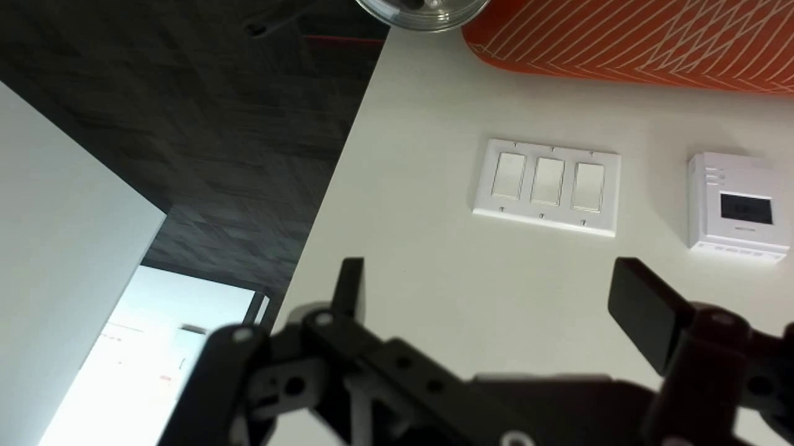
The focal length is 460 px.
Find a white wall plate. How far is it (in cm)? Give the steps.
Pixel: (563, 217)
Endpoints: (479, 173), (618, 195)
Size in the image = √((618 - 479)² + (195 - 173)²) = 141 px
Real size ≈ 16.3 cm
Distance = focal length × real size / size in the image = 460 × 16.3 / 141 = 53.2 cm
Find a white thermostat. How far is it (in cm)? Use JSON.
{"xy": [744, 208], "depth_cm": 48.9}
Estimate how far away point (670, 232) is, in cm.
51.4
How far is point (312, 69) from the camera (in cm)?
201.4
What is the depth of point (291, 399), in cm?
11.5
